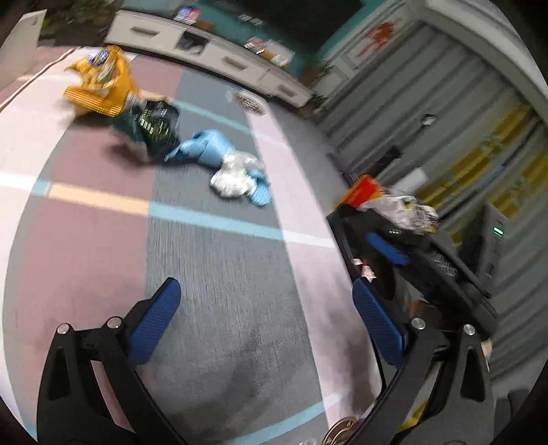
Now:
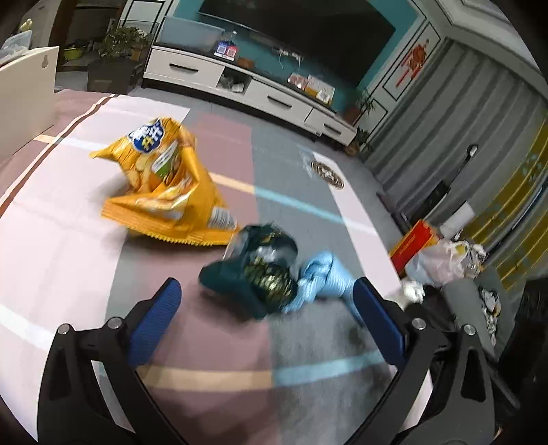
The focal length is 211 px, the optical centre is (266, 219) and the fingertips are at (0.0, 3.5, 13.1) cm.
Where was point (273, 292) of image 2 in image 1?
[153, 132]
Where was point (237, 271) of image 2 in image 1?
[130, 116]
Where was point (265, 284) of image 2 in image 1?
[148, 126]
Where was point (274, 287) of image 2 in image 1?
[154, 130]
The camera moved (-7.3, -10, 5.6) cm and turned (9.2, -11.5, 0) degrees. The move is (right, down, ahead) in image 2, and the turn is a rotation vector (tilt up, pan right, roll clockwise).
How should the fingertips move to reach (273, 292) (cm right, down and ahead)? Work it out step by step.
Match in image 1: (153, 132)
Lens distortion: too large to triangulate
Depth ≈ 13.4 cm
Right of the camera ≈ 0.5 cm
Down from the camera ≈ 4.8 cm
From the fingertips = (right, down, depth) - fingertips = (0.5, 4.8, 13.4) - (0.0, 3.5, 13.1) = (0.5, 1.3, 0.3) cm
Between the fingers? maybe
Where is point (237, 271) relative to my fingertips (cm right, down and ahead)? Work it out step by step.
Match in image 1: (130, 116)
Lens distortion: too large to triangulate
Depth ≈ 12.0 cm
Right of the camera = (x - centre x) × depth / focal length = (237 - 266) × 12.0 / 211 = -1.6 cm
Down from the camera = (y - centre y) × depth / focal length = (271 - 219) × 12.0 / 211 = 3.0 cm
From the fingertips = (right, down, depth) - fingertips = (-1.6, 3.0, 12.0) - (0.0, 3.5, 13.1) = (-1.6, -0.5, -1.1) cm
Between the fingers? yes
